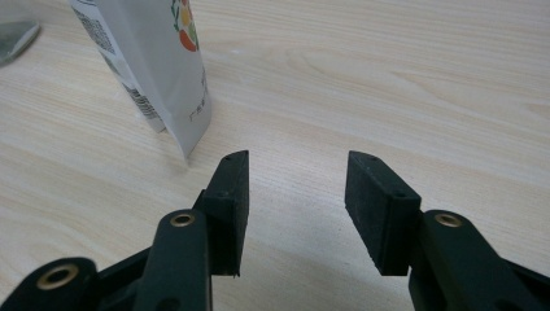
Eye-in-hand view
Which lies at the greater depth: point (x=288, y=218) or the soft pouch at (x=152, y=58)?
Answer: Point (x=288, y=218), I'd say.
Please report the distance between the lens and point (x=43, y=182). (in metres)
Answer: The depth is 0.161 m.
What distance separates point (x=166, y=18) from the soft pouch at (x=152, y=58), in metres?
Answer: About 0.018 m apart.
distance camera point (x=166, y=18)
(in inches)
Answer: 4.5 in, roughly.
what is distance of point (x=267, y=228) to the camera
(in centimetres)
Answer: Point (x=267, y=228) sits about 14.1 cm away.
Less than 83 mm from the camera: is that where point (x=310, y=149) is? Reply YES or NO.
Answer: NO.
